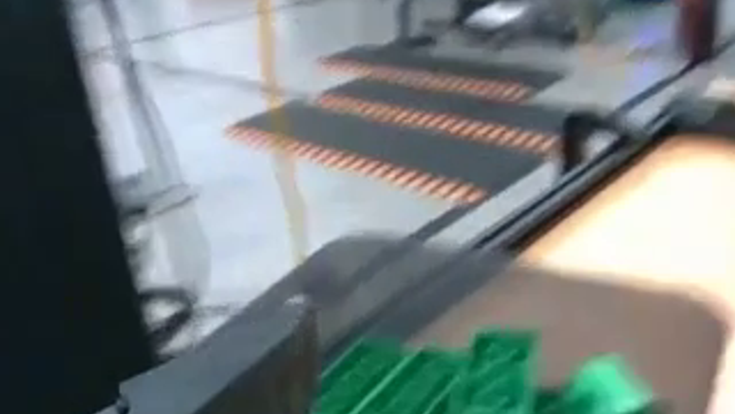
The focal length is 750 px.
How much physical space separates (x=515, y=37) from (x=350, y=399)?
13.102 ft

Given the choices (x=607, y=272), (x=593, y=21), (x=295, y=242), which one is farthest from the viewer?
(x=593, y=21)

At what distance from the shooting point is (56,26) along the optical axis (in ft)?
4.46

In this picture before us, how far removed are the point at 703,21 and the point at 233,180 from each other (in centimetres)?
232.2

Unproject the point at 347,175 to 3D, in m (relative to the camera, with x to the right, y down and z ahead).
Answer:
(-0.058, -0.108, 2.667)

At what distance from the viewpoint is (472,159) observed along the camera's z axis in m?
2.67

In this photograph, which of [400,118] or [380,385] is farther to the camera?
[400,118]

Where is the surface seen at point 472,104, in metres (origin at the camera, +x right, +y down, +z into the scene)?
(0.463, -0.445, 3.228)

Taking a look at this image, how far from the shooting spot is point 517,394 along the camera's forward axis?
31.1 centimetres

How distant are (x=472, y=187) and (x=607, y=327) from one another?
84.93 inches

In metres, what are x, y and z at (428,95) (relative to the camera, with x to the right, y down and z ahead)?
(0.286, -0.504, 3.388)

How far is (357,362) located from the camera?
386 millimetres

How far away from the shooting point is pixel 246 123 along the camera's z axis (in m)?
3.31

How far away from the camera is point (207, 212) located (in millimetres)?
2525

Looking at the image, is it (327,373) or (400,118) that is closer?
(327,373)

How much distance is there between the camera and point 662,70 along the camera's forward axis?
3.41 m

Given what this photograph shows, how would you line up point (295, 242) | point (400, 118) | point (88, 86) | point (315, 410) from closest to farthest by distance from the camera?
1. point (315, 410)
2. point (88, 86)
3. point (295, 242)
4. point (400, 118)

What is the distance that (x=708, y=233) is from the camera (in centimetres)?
50.8

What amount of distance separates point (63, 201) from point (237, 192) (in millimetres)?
1248

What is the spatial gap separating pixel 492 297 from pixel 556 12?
400.5cm

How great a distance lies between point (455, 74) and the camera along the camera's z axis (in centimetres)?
364.3

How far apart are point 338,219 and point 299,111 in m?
1.11

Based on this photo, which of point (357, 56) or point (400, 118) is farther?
point (357, 56)
